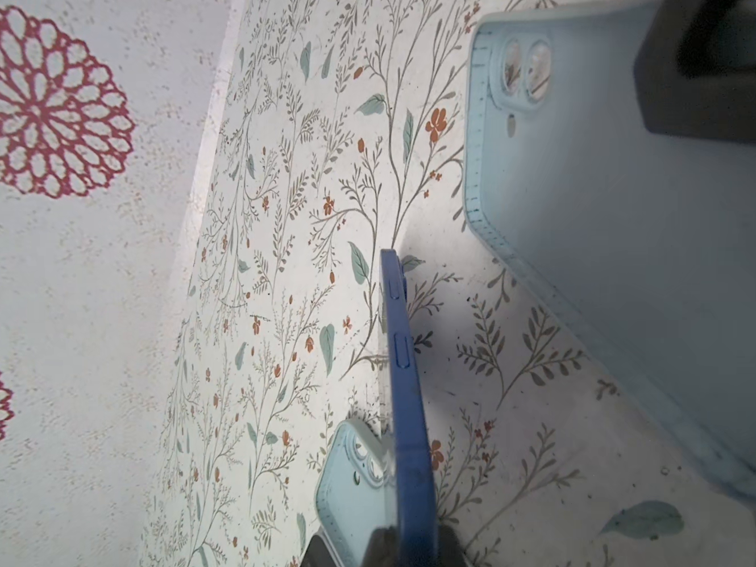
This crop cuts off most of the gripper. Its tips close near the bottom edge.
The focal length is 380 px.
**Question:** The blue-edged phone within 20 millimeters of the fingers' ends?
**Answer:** No.

